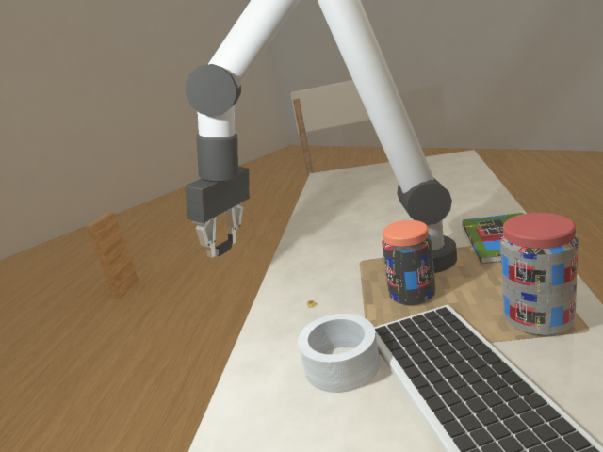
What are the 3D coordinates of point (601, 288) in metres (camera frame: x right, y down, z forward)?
(1.104, 0.230, 1.673)

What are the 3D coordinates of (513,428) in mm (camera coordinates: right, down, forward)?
(212, 203, 455)

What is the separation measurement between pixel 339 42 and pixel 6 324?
2.41 m

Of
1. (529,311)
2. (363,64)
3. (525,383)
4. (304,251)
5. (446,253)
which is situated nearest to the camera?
(525,383)

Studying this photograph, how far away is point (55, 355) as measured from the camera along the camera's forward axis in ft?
6.45

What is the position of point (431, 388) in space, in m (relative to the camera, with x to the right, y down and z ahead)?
(0.150, 0.188, 0.525)

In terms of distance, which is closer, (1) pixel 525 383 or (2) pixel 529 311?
(1) pixel 525 383

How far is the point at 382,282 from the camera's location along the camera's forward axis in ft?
2.62

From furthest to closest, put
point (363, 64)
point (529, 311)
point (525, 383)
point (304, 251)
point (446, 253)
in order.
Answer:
point (304, 251)
point (446, 253)
point (363, 64)
point (529, 311)
point (525, 383)

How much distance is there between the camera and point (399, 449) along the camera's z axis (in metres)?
0.48

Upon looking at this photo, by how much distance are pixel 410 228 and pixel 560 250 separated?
0.21 m

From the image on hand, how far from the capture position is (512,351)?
58.0cm

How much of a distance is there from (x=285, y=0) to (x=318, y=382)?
0.53 m

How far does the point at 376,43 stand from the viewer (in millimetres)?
681

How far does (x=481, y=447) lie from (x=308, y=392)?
21.7cm

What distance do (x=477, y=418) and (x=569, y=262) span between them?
224 mm

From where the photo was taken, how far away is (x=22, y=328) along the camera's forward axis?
2.26 metres

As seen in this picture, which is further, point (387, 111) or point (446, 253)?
point (446, 253)

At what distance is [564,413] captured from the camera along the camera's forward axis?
463 millimetres

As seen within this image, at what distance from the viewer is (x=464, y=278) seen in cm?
75.9

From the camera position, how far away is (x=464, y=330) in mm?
608

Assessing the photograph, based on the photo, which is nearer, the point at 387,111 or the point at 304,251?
the point at 387,111

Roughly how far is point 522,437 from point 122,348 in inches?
70.36
